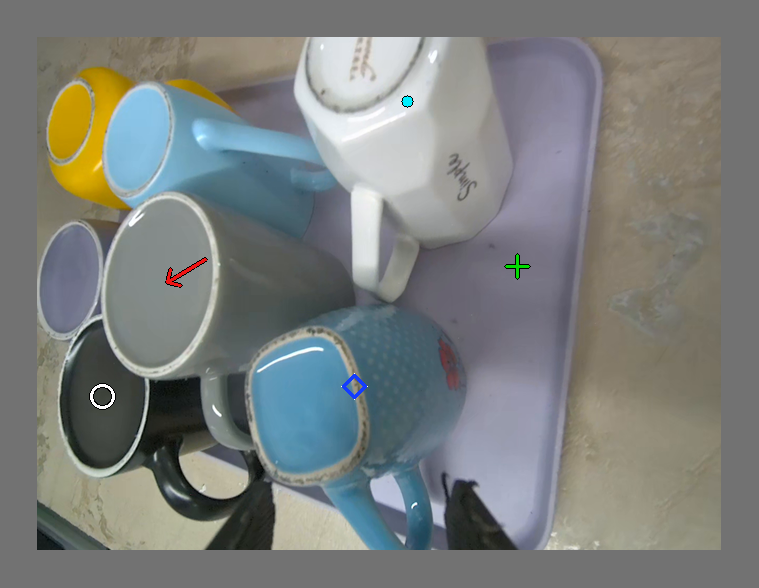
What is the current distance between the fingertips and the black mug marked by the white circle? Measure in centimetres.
~16.7 centimetres

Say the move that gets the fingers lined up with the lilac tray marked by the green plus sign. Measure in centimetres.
8.8 centimetres to the right and 1.6 centimetres up

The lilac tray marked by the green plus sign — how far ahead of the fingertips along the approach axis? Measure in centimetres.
~12.1 centimetres

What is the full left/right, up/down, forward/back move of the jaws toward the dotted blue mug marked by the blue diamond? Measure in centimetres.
0.1 centimetres to the left, 1.1 centimetres up and 3.3 centimetres forward

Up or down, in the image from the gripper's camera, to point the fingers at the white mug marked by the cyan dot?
Up

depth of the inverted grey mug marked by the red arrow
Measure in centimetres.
~15.2 centimetres

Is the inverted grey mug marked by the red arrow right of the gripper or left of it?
Left

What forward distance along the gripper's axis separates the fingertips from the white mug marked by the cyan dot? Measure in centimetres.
~6.9 centimetres

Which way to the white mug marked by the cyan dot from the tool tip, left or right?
Right

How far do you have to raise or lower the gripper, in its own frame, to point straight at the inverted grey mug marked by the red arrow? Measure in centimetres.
2.7 centimetres up

